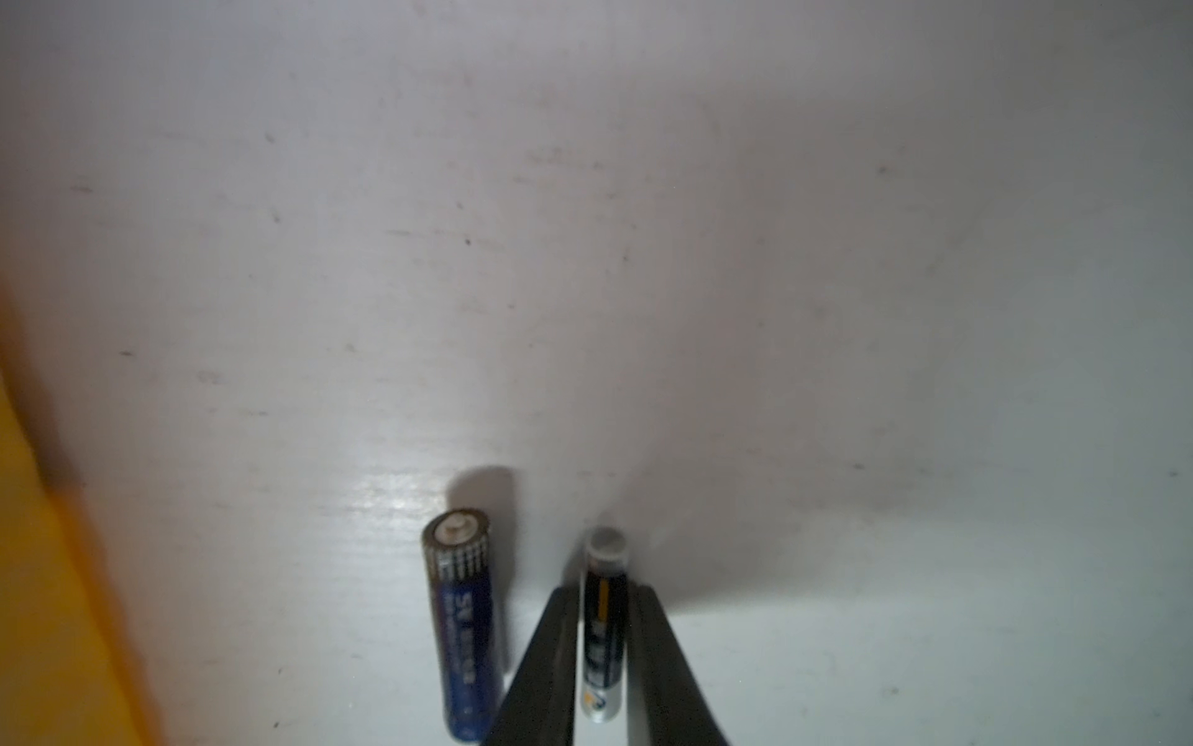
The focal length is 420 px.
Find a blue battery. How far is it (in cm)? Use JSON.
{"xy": [461, 620], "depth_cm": 8.2}
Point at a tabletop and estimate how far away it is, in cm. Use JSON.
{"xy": [646, 258], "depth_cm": 7.4}
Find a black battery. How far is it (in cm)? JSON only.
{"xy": [604, 620], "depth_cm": 8.7}
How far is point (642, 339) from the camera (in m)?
0.078
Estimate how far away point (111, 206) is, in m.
0.068
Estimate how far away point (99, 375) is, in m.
0.076
